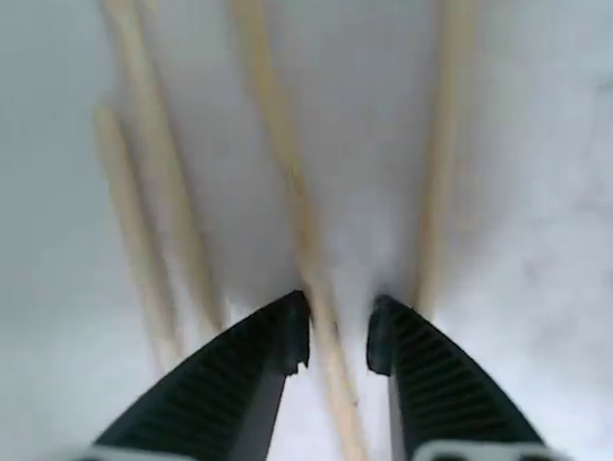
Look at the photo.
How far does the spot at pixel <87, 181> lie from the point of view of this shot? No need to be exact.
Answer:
0.14 metres
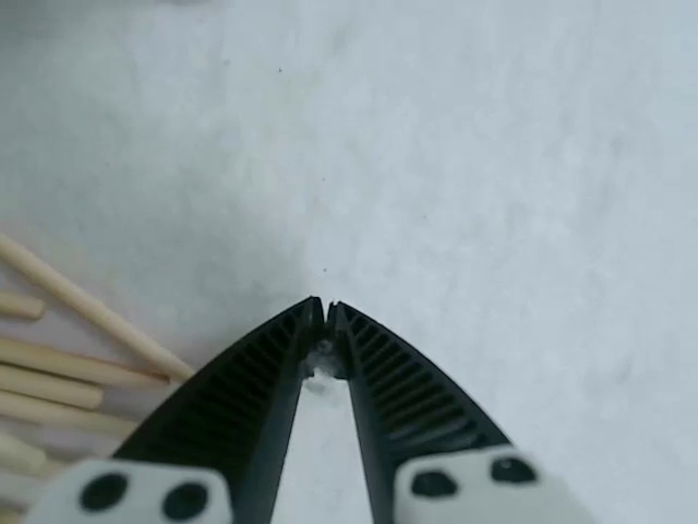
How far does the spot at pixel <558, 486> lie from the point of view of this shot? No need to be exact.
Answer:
0.08 metres
